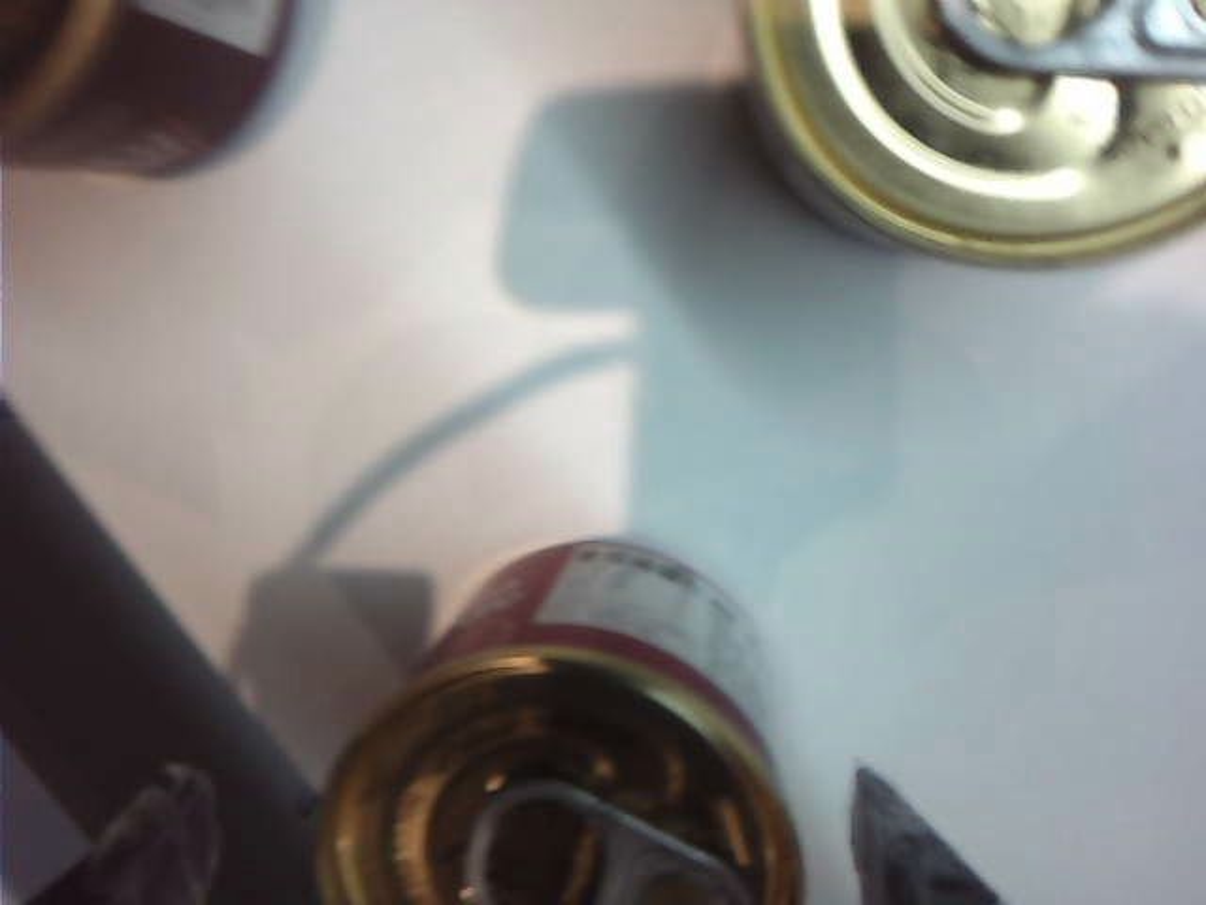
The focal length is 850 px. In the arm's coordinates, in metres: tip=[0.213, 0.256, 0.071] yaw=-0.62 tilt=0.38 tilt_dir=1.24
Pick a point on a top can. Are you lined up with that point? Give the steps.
Top can: pixel (952, 151)
Going straight down, the gripper lands at: (535, 777)
Error right in the picture ≈ 0.038 m
Error up in the picture ≈ 0.067 m
Picture right, in the arm's axes = (cos(yaw), sin(yaw)) = (cos(-0.62), sin(-0.62)) = (0.814, -0.581)
Picture up, in the arm's axes = (-sin(yaw), cos(yaw)) = (0.581, 0.814)
Move = error right × picture right + error up × picture up = 0.038 × (0.814, -0.581) + 0.067 × (0.581, 0.814) = (0.070, 0.032) m
New position = tip + move = (0.213, 0.256) + (0.070, 0.032) = (0.283, 0.288) m
Length of the move = √(0.070² + 0.032²) = 0.077 m
Lined up (within 0.02 m)? 0.077 ≥ 0.02, so no
